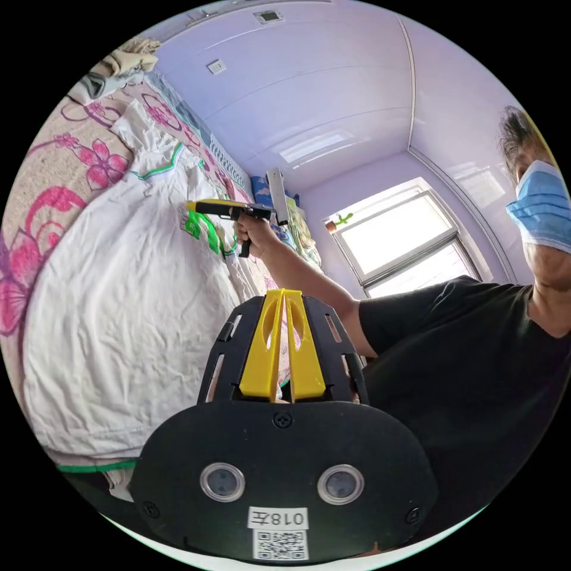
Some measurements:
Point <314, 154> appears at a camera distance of 1.64 meters.
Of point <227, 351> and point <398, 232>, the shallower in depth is point <227, 351>.
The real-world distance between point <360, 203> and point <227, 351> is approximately 2.37 meters.
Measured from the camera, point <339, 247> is 1.92 meters away.
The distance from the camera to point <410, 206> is 1.70 meters.
